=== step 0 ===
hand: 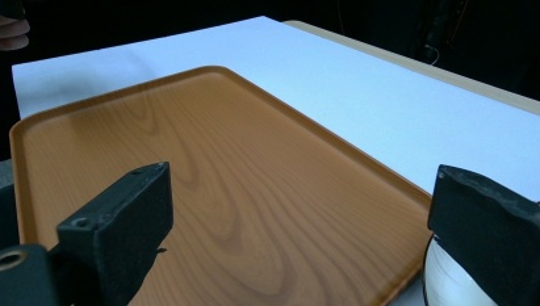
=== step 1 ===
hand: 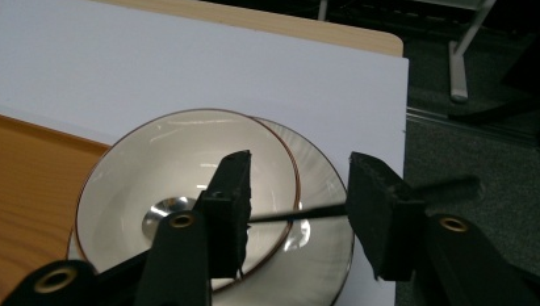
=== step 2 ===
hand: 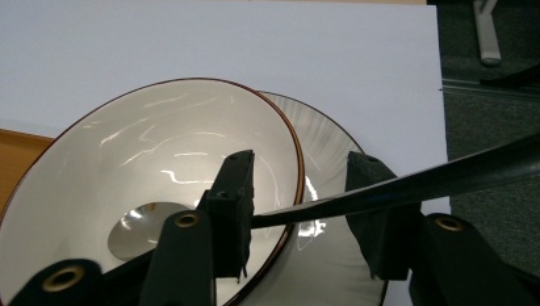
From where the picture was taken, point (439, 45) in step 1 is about 151.4 cm away.
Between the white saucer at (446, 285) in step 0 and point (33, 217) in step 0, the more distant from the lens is point (33, 217) in step 0.
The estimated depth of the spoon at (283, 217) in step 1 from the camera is 14.4 cm.
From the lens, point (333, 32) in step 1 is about 40.3 cm away.
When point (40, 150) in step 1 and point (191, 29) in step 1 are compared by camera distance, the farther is point (191, 29) in step 1.
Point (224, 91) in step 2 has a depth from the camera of 13.1 cm.
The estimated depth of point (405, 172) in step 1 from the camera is 102.2 cm.
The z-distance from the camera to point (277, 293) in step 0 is 17.8 cm.
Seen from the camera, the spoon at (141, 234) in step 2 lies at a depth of 14.5 cm.
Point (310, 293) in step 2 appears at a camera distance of 13.4 cm.
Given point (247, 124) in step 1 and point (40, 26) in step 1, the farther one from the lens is point (40, 26) in step 1.
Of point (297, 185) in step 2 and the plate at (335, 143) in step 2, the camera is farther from the plate at (335, 143) in step 2.
